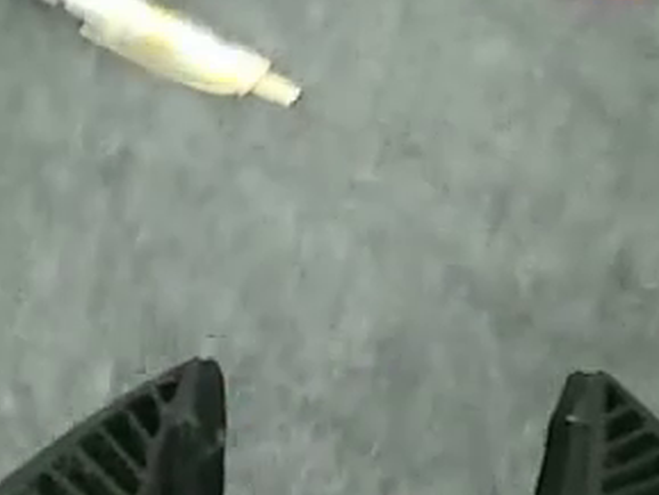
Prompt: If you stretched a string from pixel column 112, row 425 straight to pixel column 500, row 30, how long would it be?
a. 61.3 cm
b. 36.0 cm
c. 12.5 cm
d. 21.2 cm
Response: d

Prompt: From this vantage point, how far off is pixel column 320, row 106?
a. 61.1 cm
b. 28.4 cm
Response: b

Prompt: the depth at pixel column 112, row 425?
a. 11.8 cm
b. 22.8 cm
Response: a

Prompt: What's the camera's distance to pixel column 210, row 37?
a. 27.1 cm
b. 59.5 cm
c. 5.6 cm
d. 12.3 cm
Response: a

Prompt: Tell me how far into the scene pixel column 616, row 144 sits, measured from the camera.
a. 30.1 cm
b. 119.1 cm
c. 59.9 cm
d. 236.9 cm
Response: a

